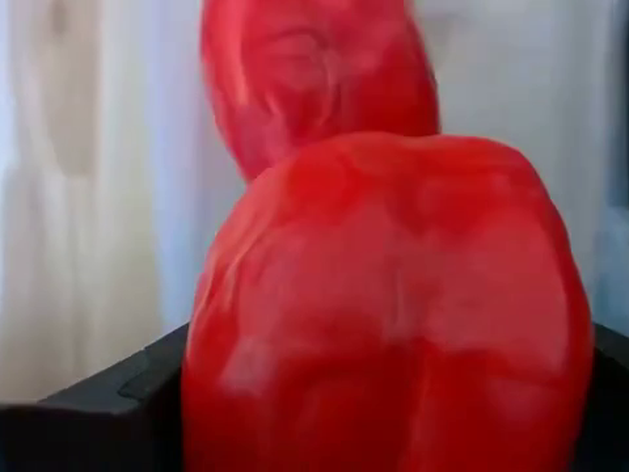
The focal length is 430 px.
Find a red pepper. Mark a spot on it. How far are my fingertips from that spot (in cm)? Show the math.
Where the fingertips would meet: at (383, 314), depth ≈ 11.0 cm
Red pepper: at (388, 352), depth ≈ 6.1 cm
Ahead = object depth - fingertip depth = 6.1 - 11.0 = -4.9 cm
Right of the fingertips ≈ -0.4 cm
Down from the fingertips ≈ -0.3 cm
Total distance = √(ahead² + right² + down²) = √((-4.9)² + (-0.4)² + (-0.3)²) = 4.9 cm
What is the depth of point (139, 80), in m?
0.194
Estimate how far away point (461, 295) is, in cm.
6.3
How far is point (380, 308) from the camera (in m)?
0.062
